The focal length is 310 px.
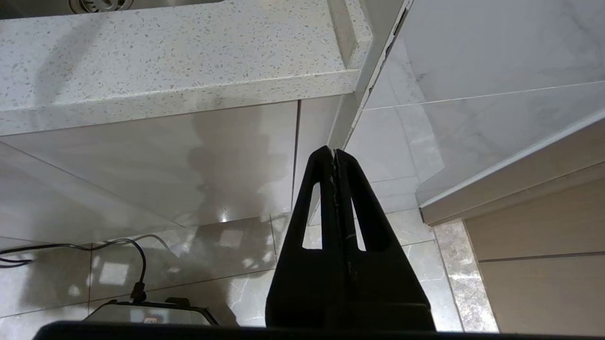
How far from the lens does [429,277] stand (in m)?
1.12

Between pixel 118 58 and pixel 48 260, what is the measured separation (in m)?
1.07

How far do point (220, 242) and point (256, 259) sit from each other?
0.14 metres

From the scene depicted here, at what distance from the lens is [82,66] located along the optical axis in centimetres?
26.9

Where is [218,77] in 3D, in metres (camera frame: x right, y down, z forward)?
(-0.077, -0.084, 0.270)

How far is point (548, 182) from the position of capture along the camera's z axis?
2.111 feet

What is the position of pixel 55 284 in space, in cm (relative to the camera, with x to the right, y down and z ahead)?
(-81.5, 37.0, 98.4)

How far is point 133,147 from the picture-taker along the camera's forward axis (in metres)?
0.37

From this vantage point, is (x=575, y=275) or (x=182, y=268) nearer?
(x=575, y=275)

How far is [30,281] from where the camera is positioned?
979 mm

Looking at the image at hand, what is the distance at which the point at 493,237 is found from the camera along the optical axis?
102.8cm

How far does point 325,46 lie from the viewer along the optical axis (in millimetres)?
284

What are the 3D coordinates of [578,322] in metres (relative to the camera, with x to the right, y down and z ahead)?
(0.737, 0.407, 0.811)

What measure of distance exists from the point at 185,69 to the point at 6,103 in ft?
0.49

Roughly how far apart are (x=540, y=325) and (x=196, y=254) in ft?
3.67

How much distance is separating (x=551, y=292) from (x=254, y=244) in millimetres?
905

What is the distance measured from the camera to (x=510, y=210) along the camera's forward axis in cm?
92.1

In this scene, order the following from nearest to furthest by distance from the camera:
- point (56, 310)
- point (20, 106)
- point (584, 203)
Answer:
point (20, 106), point (584, 203), point (56, 310)

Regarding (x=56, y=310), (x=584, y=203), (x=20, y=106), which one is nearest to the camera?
(x=20, y=106)

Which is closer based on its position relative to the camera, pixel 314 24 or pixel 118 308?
pixel 314 24

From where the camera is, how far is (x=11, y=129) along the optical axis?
0.909 feet

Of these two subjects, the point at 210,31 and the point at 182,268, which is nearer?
the point at 210,31

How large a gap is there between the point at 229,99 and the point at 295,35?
3.41 inches
